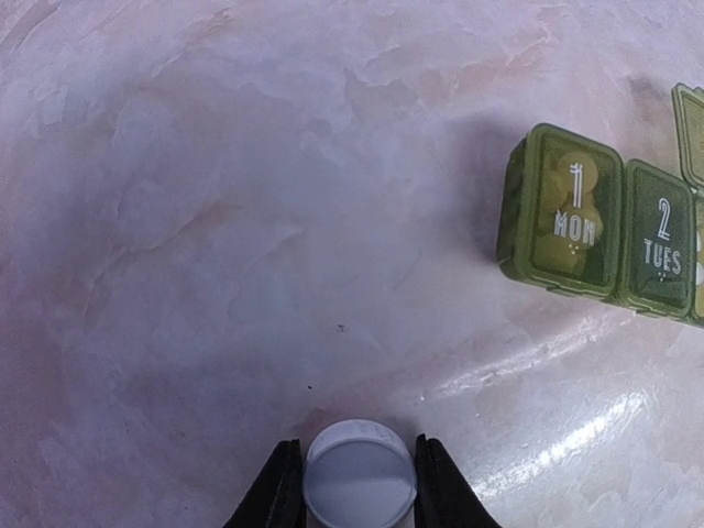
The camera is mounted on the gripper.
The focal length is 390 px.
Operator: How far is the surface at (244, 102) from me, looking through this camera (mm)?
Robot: ~111 mm
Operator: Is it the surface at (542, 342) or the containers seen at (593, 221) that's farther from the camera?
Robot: the surface at (542, 342)
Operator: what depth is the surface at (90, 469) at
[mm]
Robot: ~96 mm
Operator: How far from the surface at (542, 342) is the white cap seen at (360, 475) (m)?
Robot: ~0.062 m
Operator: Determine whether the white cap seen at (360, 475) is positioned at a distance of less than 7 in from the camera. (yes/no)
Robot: yes
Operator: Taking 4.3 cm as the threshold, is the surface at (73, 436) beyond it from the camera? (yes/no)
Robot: yes
